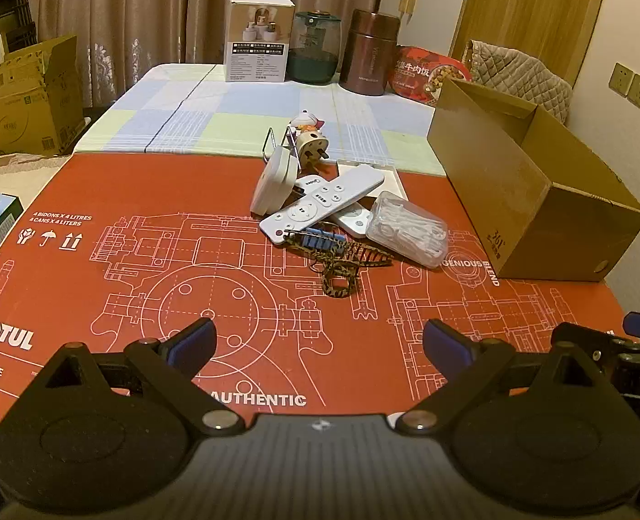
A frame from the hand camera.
Input: Of the spot at [218, 19] and the spot at [494, 109], which is a longer way from the camera? Tell me briefly.
Output: The spot at [218, 19] is further.
Input: How far does the camera sit from the spot at [433, 236]? Give it in cm. Tell me briefly.
Output: 34.1 cm or so.
Input: Give me the range from the camera to the spot at [606, 278]. Give it in cm. Tell me briefly.
Output: It's about 74.7 cm away.
Input: Tell me the distance from the viewpoint to the spot at [87, 223]. Give it in cm. Tell me briefly.
Output: 31.3 cm from the camera.
Input: If I'm looking through this camera, how far away is the spot at [283, 185]? Give it in cm. Tell me briefly.
Output: Depth: 33.4 cm.
Input: distance camera the spot at [124, 8]
Give it in cm. Tell me briefly.
Output: Roughly 108.1 cm.
Input: what is distance between the spot at [218, 19] and the spot at [87, 223]
Give it in cm. Tell me briefly.
Output: Around 138.5 cm, point to point.
